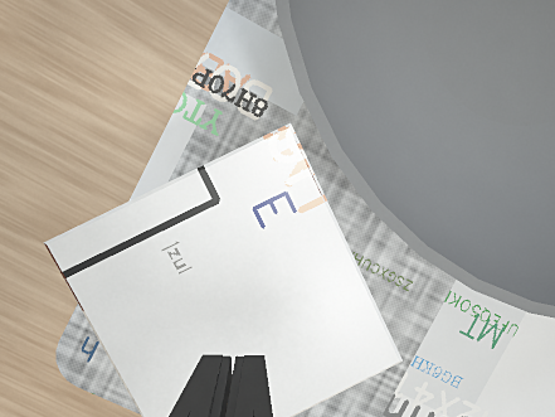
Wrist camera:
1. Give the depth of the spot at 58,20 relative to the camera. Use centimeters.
About 15.1 cm.
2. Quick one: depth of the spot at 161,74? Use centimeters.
I'd say 15.4 cm.
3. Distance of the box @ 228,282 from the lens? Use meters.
The camera is 0.098 m from the box @ 228,282.
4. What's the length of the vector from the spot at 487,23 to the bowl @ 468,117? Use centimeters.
Looks like 3.3 cm.
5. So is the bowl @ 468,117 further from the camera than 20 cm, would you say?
No
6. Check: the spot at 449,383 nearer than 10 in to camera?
Yes
